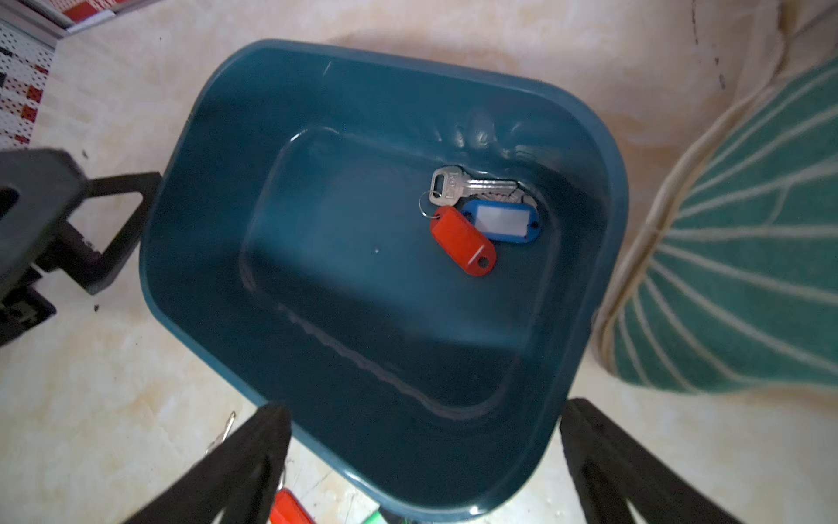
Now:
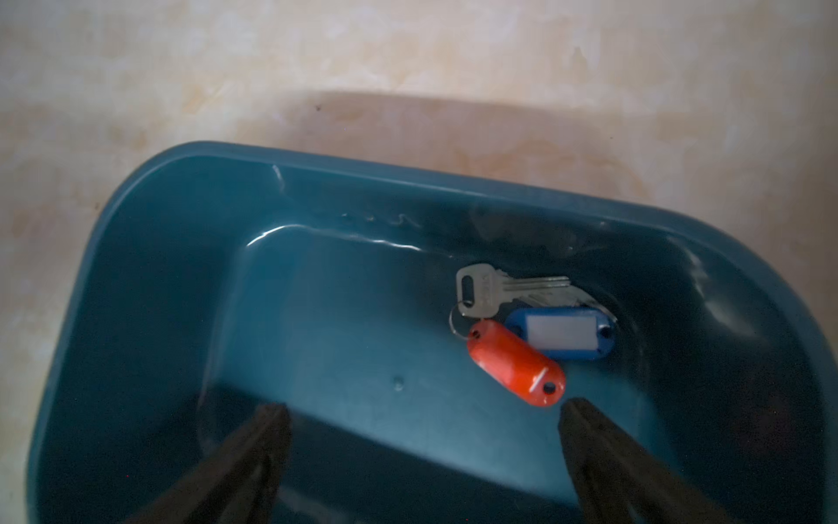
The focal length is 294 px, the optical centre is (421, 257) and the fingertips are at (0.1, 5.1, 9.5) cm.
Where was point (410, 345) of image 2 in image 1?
[390, 223]
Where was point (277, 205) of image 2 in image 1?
[317, 106]
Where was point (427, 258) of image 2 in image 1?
[415, 160]
